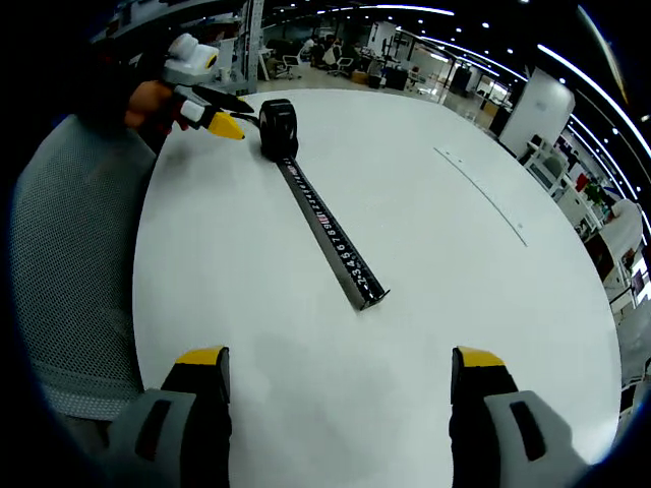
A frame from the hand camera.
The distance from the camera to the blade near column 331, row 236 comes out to 8.3 in.
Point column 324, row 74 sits 148.5 in from the camera.
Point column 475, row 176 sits 15.7 in from the camera.
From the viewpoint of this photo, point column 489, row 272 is 9.5 in away.
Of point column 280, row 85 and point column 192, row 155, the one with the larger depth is point column 280, row 85.
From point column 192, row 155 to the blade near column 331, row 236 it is 11.8 in.
